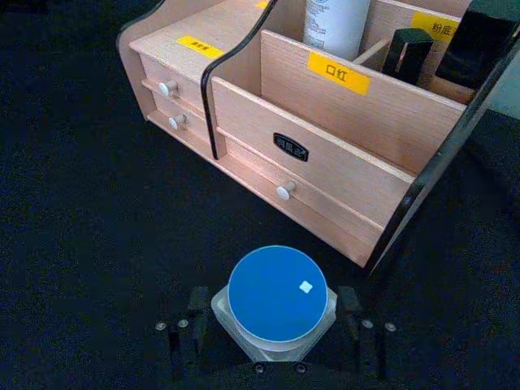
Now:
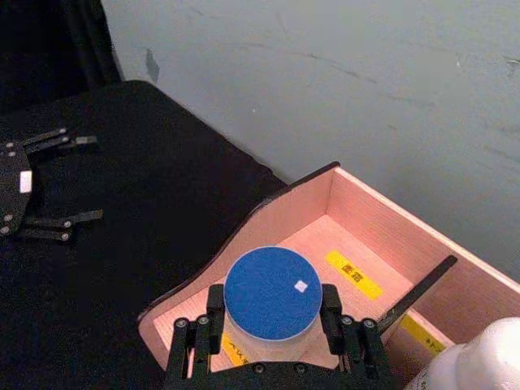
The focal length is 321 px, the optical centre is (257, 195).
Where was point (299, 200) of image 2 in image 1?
out of view
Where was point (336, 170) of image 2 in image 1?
out of view
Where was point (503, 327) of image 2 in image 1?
out of view
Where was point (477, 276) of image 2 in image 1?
out of view
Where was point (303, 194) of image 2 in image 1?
out of view
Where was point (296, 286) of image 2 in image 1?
moved
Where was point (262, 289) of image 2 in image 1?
moved
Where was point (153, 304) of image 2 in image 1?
[126, 26]
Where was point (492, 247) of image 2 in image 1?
out of view
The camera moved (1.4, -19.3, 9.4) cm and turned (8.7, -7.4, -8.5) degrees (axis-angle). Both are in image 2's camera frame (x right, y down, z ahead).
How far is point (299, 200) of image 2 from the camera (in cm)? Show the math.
In image 1: out of view, so can't triangulate
Depth by eye ~ 25.5 cm
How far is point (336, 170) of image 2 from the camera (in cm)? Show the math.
In image 1: out of view, so can't triangulate
Depth by eye ~ 26.1 cm
